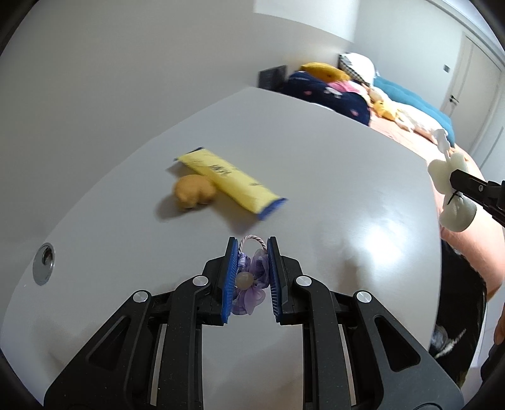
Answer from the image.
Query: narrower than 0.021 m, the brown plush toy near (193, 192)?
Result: No
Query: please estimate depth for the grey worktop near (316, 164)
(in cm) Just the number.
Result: 27.0
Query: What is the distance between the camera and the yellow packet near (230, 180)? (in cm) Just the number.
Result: 20.7
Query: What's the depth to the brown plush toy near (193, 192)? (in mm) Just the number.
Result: 195
